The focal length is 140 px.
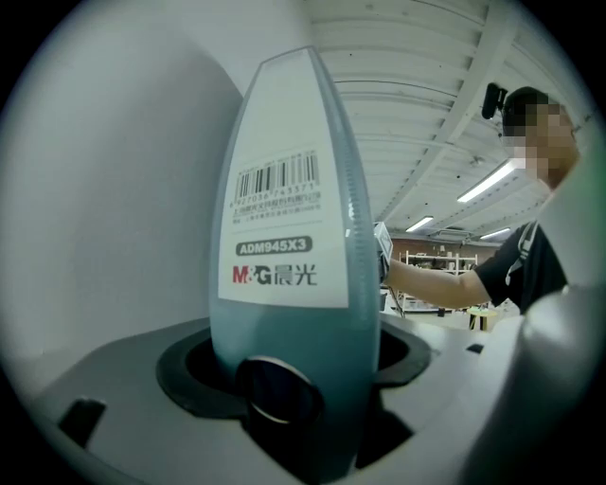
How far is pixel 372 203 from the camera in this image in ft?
9.832

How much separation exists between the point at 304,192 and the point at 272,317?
0.061m

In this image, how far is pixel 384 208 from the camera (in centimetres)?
318.2

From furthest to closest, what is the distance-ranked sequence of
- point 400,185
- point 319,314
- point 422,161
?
point 400,185 → point 422,161 → point 319,314

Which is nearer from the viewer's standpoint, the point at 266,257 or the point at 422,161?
the point at 266,257

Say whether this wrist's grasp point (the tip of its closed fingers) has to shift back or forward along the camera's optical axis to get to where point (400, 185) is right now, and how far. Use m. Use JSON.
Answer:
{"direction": "forward", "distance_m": 2.082}

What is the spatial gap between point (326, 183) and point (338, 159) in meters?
0.015

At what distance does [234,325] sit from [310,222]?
0.221ft

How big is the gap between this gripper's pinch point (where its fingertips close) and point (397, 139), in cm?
212.5

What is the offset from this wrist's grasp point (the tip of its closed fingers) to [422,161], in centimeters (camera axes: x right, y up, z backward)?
(167.6, 120.0, -138.0)

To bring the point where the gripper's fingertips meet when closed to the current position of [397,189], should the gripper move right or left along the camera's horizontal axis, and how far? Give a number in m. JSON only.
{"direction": "right", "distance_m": 1.802}

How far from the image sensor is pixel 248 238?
0.230 ft

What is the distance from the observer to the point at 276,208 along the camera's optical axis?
68mm

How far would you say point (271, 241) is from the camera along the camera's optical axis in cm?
6.6

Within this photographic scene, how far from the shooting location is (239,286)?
0.224 feet

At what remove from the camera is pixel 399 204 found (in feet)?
8.385

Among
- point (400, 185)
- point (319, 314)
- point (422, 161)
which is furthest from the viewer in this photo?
point (400, 185)

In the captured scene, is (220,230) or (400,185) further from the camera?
(400,185)

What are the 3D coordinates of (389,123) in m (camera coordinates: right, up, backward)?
(0.955, 1.316, -1.151)

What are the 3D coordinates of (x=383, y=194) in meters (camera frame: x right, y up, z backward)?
(1.645, 0.982, -2.584)

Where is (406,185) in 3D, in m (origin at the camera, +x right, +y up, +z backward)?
(1.831, 1.022, -2.091)

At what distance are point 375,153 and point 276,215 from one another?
2.224 metres

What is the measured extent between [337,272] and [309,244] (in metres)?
0.017

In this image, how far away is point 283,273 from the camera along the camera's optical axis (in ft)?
0.206

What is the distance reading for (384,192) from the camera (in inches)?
98.89

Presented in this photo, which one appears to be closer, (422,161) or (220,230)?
(220,230)

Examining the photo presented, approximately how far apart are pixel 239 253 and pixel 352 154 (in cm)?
7.7
